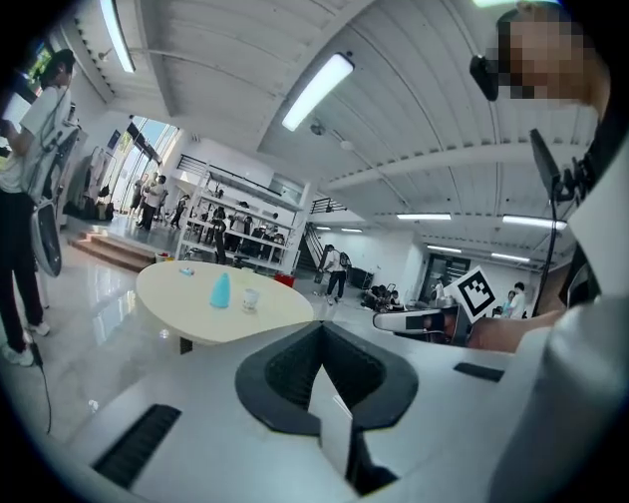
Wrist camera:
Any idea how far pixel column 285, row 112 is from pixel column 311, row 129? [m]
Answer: The estimated distance from pixel column 311, row 129 to pixel column 285, row 112 is 0.67 m.
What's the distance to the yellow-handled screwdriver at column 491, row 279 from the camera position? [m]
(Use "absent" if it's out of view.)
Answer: absent
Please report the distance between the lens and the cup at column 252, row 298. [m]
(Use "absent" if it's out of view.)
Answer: From where the picture was taken, the cup at column 252, row 298 is about 0.62 m away.
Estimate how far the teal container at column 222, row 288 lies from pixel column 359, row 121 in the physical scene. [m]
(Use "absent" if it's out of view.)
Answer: The real-world distance between pixel column 359, row 121 and the teal container at column 222, row 288 is approximately 2.31 m.
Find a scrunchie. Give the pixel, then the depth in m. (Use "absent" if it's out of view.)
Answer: absent
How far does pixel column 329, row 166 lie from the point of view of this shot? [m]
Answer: Measured from the camera, pixel column 329, row 166 is 2.89 m away.
